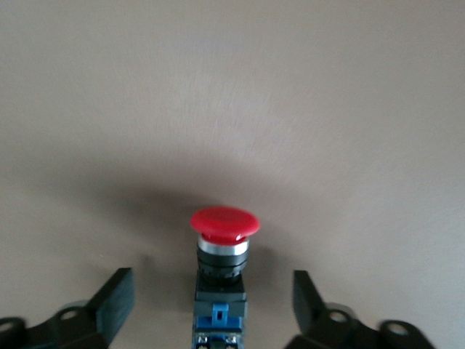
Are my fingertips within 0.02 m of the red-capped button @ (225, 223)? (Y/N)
N
